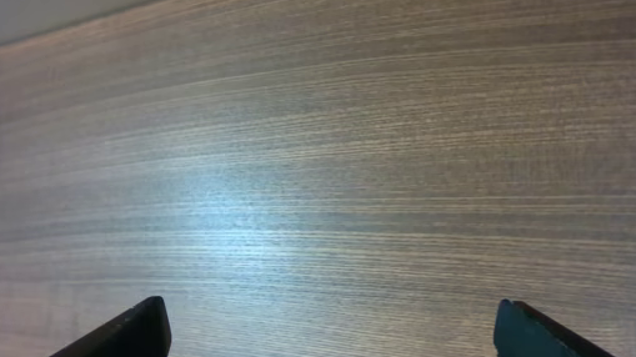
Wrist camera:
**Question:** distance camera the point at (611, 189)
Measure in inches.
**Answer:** 9.1

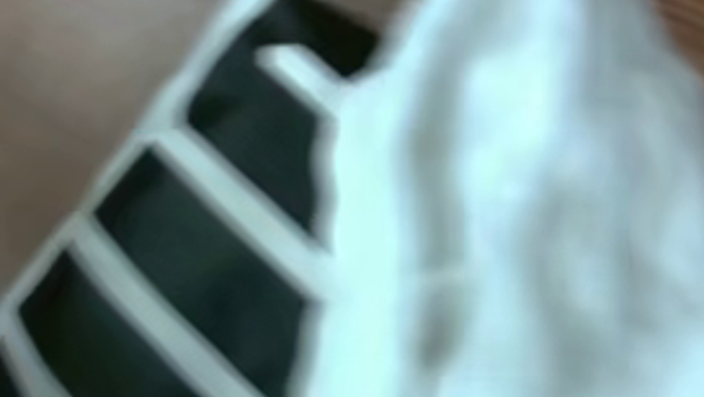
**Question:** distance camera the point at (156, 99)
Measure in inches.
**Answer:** 9.0

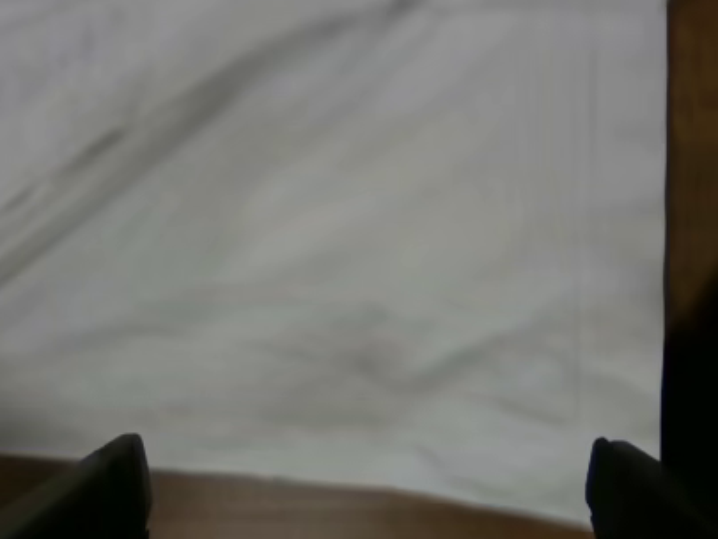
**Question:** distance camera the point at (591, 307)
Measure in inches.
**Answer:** 7.4

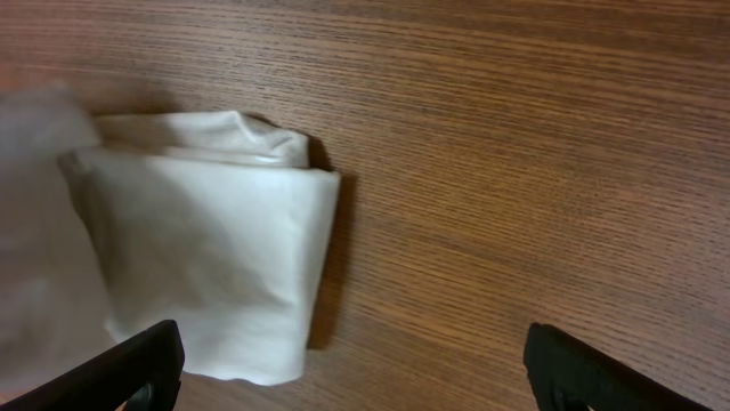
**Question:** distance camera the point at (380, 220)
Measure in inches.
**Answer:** 7.6

